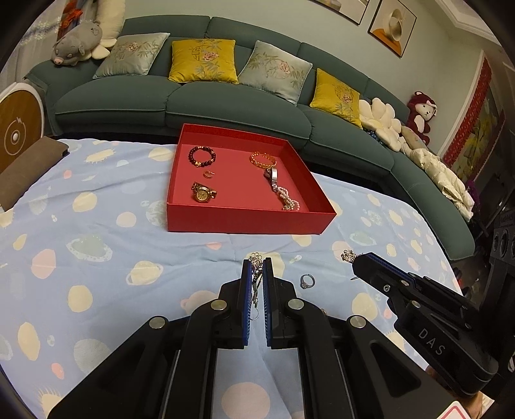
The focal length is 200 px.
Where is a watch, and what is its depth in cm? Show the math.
Position in the image: (202, 194)
Edges: (192, 189), (213, 198)
Size in pixels = sqrt((213 - 192)^2 + (198 - 189)^2) = 23 px
Physical size ≈ 3.4 cm
Distance = focal length * physical size / size in pixels = 200 * 3.4 / 23 = 29.6 cm
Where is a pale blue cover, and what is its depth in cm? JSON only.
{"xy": [117, 178], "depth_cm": 26.2}
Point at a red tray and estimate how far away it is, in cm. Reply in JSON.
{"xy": [233, 146], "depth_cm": 41.8}
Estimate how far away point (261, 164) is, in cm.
40.4
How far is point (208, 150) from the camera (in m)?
0.388
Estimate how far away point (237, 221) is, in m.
0.250
